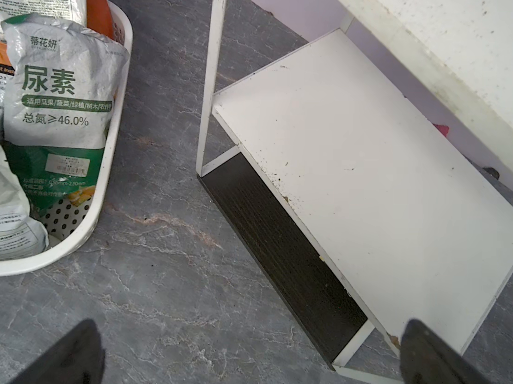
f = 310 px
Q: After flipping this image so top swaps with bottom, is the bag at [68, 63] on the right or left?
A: left
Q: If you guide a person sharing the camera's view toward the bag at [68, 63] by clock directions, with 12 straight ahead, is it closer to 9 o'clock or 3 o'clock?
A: 9 o'clock
